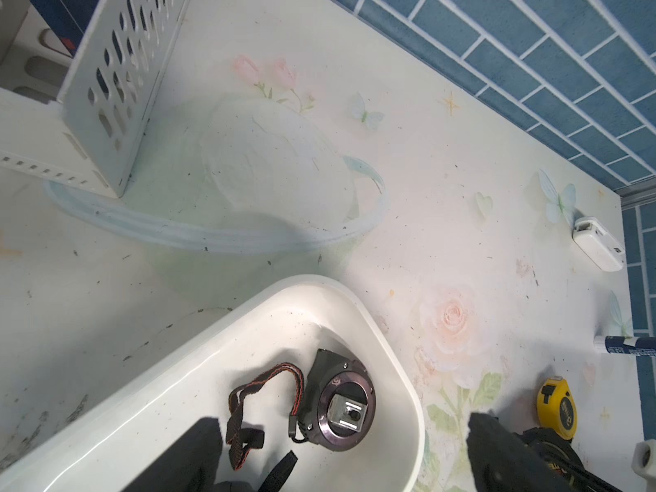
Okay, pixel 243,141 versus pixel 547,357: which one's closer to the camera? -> Pixel 243,141.
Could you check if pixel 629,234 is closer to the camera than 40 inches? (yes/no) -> Yes.
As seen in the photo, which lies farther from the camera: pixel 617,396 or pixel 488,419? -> Pixel 617,396.
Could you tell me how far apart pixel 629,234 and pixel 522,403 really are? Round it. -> 18 inches.
